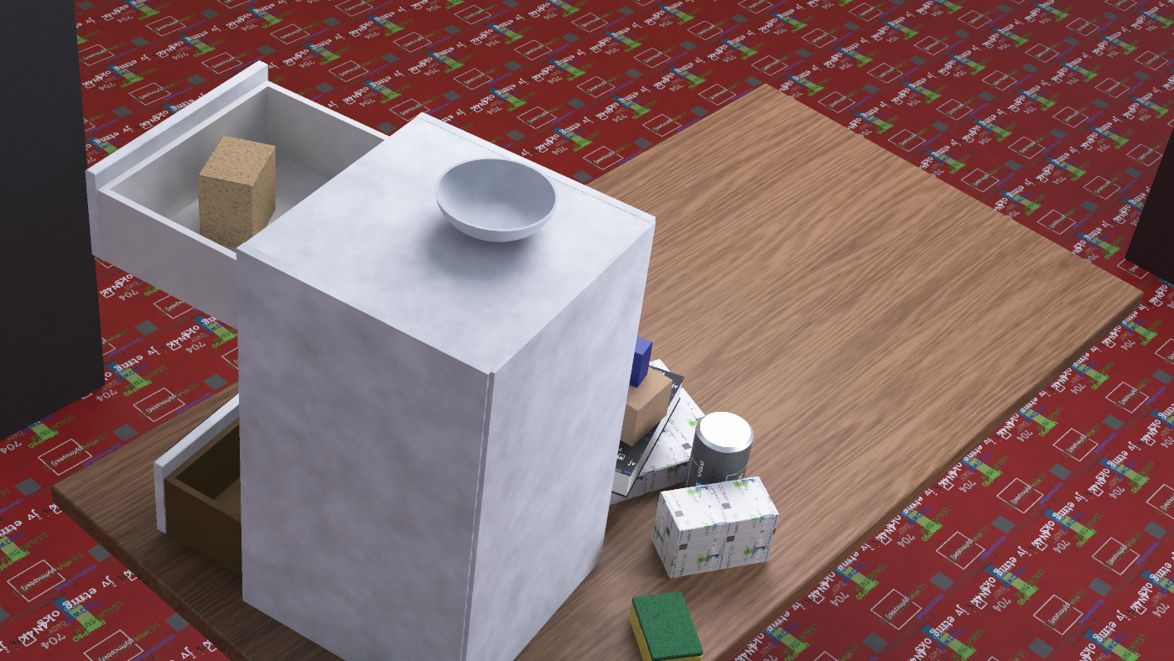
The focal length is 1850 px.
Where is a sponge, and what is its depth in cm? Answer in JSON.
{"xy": [664, 628], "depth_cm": 197.0}
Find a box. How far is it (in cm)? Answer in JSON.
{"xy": [714, 527], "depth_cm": 203.6}
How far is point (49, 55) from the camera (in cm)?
298.6
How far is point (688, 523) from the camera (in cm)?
203.2
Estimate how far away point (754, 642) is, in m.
3.192
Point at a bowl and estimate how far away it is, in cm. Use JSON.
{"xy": [496, 198], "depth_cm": 176.7}
